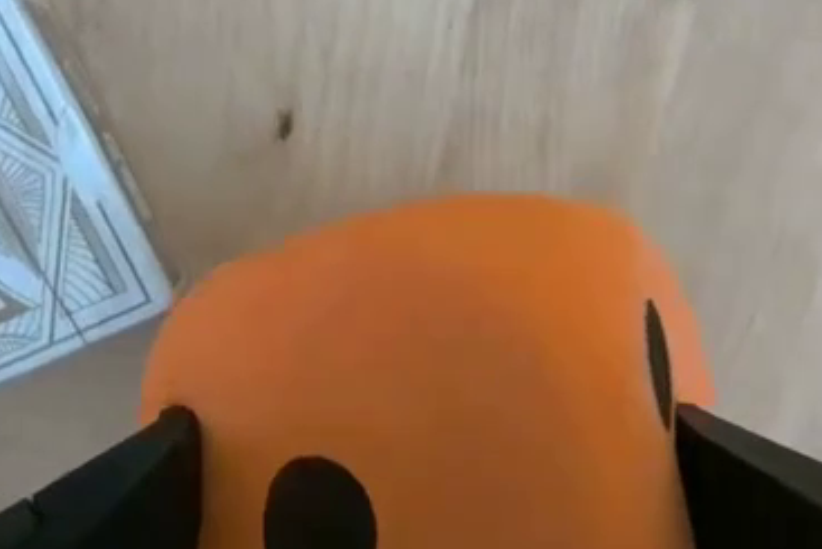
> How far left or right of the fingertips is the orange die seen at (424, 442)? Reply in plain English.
Roughly 0.3 centimetres to the left for the orange die seen at (424, 442).
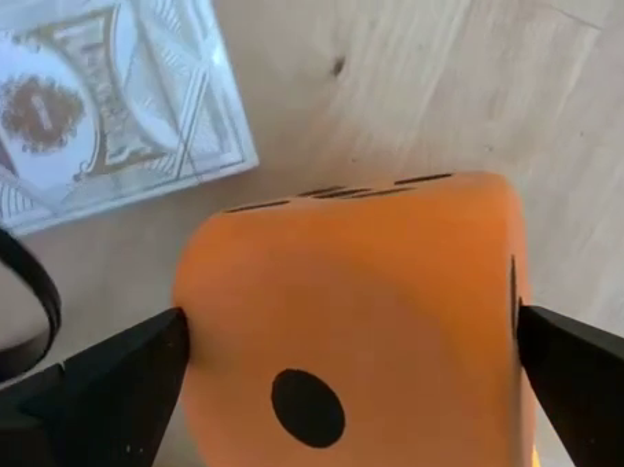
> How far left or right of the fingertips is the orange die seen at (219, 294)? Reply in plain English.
Roughly 3.1 centimetres to the left for the orange die seen at (219, 294).
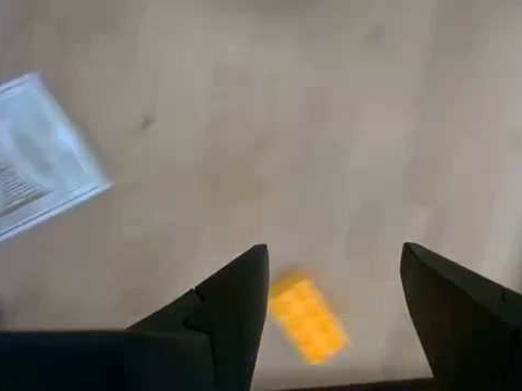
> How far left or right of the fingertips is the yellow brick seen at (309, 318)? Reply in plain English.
Roughly 0.4 centimetres to the left for the yellow brick seen at (309, 318).
